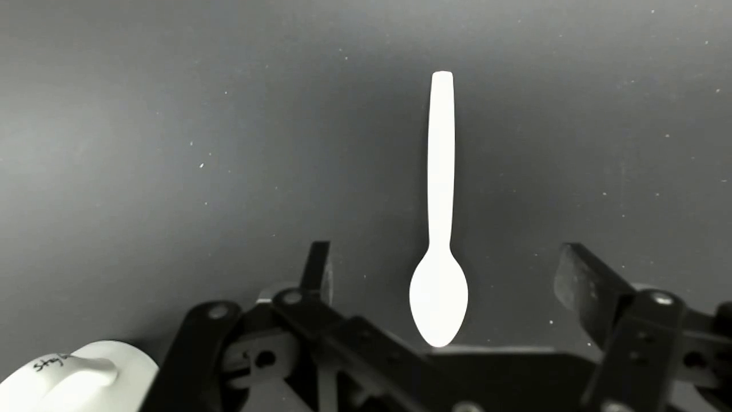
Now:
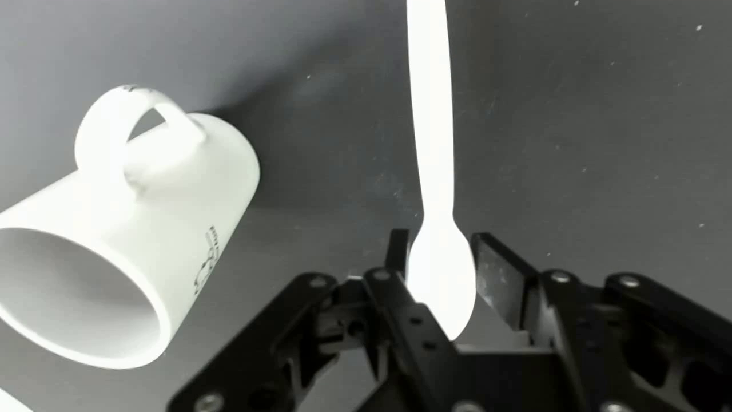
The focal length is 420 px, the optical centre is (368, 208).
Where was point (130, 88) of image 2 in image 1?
[39, 366]
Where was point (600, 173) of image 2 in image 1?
out of view
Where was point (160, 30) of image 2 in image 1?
[96, 270]
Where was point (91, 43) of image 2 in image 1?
[25, 272]
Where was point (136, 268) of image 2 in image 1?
out of view
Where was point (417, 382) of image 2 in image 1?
on the gripper
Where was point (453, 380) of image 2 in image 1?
on the gripper
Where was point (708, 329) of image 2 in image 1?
on the gripper
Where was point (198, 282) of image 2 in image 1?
out of view
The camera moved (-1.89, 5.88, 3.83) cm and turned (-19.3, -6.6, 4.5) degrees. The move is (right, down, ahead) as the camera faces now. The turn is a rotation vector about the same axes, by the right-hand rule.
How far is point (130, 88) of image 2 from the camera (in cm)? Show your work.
In image 1: (39, 366)
Lens distortion: small
Without the rotation = (39, 366) rotated by (19.3, 6.6, -4.5) degrees = (136, 232)
Disparity in y = 232 - 88 = 144 px
Pixels from centre = 232 - 208 = 24 px
Depth = (focal length * move down - pixels from centre * move ahead) / disparity = (420 * 5.88 - 24 * 3.83) / 144 = (2469.6 - 91.92) / 144 = 2377.68 / 144 = 16.5 cm
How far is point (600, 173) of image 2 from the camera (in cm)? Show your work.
In image 1: out of view, so can't triangulate
Estimated depth ≈ 23.9 cm
